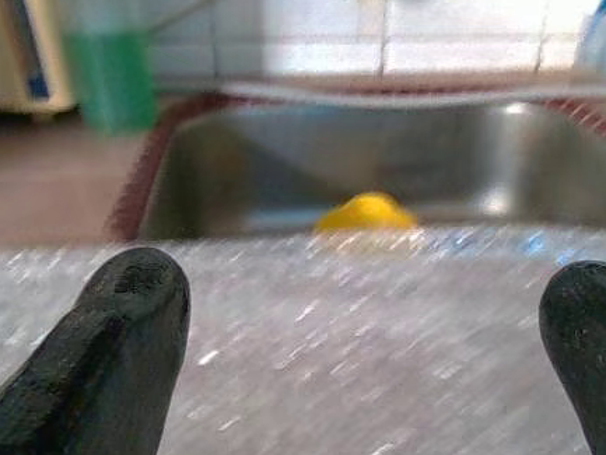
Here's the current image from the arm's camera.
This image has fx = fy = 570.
Query: What's the z-distance of the point at (157,167) from the camera in mm?
Result: 453
Query: In this picture, how far from the camera is the point at (379,52) in mm?
Result: 647
Query: What's the range from the camera to the point at (60,175) in mm?
Result: 411
Query: Say the depth of the point at (263,77). Report lengths in mm.
Result: 644
Query: From where the camera sits, does the point at (479,212) lie nearer than the point at (164,114)?
Result: No.
Query: What's the length of the vector from the point at (424,416) to the point at (479,212) in mm?
Result: 486
